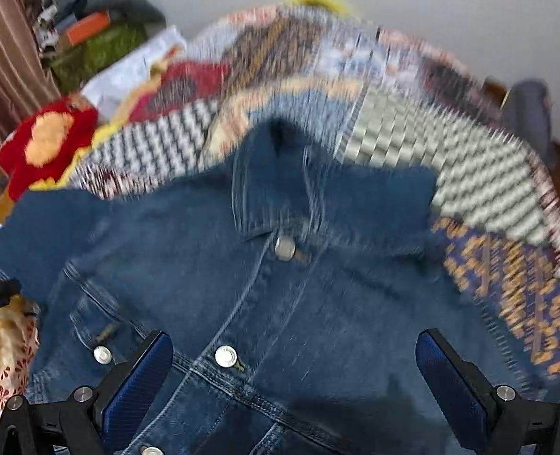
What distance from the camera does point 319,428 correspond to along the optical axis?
16.6cm

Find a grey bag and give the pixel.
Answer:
(529,113)

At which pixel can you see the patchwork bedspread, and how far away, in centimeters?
[501,193], 27.0 centimeters

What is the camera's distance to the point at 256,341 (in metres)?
0.208

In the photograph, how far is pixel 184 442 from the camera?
0.522 feet

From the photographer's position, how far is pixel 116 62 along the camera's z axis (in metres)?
1.201

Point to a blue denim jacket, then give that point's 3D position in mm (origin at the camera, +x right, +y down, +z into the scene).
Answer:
(290, 296), at (8, 54, 223)

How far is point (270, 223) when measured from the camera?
23.8 centimetres

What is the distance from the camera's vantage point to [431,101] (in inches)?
14.40

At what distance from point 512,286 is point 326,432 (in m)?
0.218

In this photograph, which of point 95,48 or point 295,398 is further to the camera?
point 95,48

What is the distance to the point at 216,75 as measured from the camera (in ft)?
1.636

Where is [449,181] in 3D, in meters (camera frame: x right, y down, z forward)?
(0.191, -0.055, 0.283)

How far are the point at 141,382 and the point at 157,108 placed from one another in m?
0.529

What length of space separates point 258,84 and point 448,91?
32.9 centimetres

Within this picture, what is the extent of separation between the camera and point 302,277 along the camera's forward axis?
22.8cm

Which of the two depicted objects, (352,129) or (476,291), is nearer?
(476,291)

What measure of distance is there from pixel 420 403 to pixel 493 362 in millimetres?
76

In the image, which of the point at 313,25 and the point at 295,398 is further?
the point at 313,25

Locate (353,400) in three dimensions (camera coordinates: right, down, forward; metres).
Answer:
(0.053, 0.125, 0.176)
